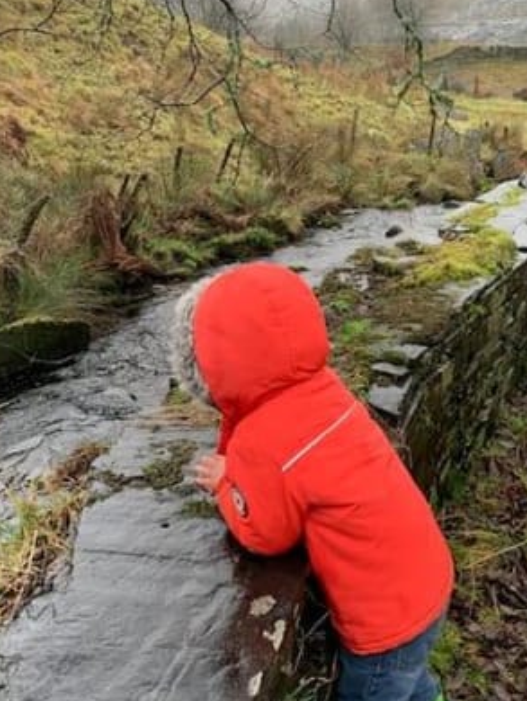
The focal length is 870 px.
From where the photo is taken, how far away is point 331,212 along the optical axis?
1057cm

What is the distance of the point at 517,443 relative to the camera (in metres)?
4.61

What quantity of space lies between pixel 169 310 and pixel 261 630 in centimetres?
556

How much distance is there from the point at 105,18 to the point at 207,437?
131 inches

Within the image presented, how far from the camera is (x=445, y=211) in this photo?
435 inches

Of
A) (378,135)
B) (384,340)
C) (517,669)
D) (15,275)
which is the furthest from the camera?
(378,135)

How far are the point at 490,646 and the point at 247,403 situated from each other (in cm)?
172

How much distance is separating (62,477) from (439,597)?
1305 millimetres

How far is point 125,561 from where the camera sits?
7.16 feet

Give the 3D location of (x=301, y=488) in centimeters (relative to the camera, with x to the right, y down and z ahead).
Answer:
(9, 32, 202)

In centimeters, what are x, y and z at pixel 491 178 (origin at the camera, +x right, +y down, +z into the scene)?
(366, -275, 1366)

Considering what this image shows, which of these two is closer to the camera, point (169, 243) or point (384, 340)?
point (384, 340)

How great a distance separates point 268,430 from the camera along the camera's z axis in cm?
204

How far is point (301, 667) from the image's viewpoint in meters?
2.11

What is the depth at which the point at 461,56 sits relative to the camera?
35.3 meters

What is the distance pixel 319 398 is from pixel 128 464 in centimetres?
86

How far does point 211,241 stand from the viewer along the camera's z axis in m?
8.84

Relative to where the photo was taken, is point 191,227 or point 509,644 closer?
point 509,644

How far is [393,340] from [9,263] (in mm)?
3846

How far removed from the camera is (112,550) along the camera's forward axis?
2229 millimetres

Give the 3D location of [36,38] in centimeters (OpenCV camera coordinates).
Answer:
(-446, -617, 1741)

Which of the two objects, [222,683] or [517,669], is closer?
[222,683]

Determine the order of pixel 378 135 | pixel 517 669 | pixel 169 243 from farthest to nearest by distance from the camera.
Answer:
pixel 378 135, pixel 169 243, pixel 517 669
